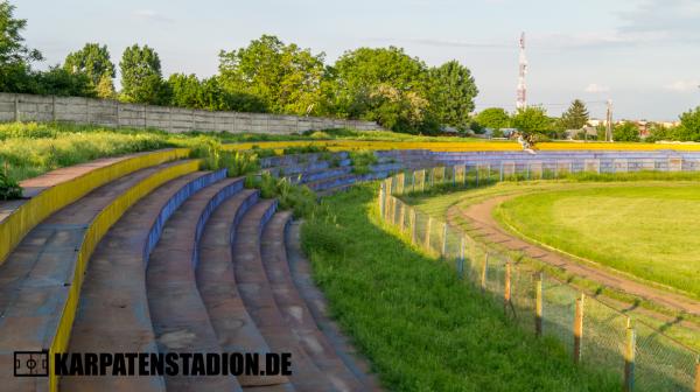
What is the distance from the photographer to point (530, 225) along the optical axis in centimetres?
2839

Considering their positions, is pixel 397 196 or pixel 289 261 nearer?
pixel 289 261

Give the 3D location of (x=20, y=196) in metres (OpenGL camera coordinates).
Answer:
(-4.65, -0.01, -9.45)

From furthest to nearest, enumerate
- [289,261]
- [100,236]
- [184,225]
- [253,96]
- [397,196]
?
1. [253,96]
2. [397,196]
3. [289,261]
4. [184,225]
5. [100,236]

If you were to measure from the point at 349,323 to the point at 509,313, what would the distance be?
3475mm

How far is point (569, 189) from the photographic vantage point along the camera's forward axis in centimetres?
4462

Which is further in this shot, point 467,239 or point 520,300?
point 467,239

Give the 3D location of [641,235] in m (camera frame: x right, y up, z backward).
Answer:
(11.39, -1.53, -26.19)

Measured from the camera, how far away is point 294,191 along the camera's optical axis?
1021 inches

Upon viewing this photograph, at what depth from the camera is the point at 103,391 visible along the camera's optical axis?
5145mm

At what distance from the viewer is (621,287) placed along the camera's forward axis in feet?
56.6

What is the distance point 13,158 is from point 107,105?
18.5 meters

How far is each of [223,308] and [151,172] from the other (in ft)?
27.8

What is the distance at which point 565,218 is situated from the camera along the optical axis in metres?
30.9

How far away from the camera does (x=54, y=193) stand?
10180 mm

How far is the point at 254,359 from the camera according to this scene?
22.6ft

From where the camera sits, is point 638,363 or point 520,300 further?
point 520,300

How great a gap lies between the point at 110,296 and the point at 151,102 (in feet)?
180

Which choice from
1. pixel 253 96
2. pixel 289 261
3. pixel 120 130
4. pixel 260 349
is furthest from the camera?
pixel 253 96

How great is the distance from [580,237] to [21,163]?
19.6 meters

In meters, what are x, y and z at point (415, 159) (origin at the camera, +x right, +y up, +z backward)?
(4.99, 2.78, -50.62)

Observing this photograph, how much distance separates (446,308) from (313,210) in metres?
11.2

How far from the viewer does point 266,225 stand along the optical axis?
19109 mm
